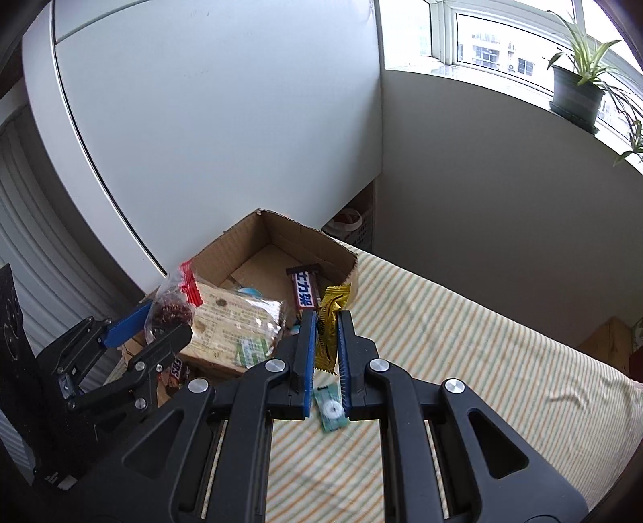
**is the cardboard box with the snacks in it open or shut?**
it's open at the top.

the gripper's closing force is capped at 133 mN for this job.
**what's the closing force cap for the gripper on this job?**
the closing force is capped at 133 mN.

**Camera distance of the small green mint near (332,410)? Answer in a sentence.**
The small green mint near (332,410) has a depth from the camera of 19.9 cm.

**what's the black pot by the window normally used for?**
it's used for growing a plant in.

**What is the distance between the camera and the gold packet near (330,322)? Answer in a sentence.**
In this image, the depth of the gold packet near (330,322) is roughly 11.4 cm.

**Less than 20 cm from the camera: is that where the box near (281,257) is? Write 1 for yes and 0 for no.**
0

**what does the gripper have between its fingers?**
a shiny gold wrapped packet

